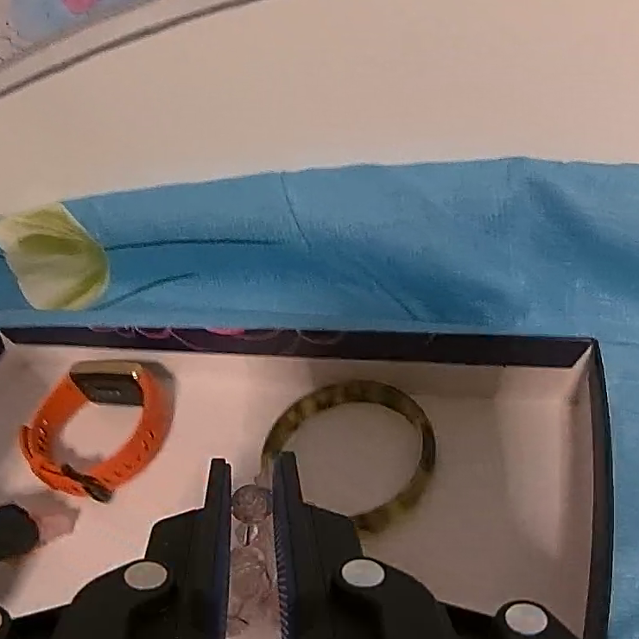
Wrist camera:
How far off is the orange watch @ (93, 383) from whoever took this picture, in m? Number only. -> 0.238
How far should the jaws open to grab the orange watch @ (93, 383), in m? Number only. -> 0.066
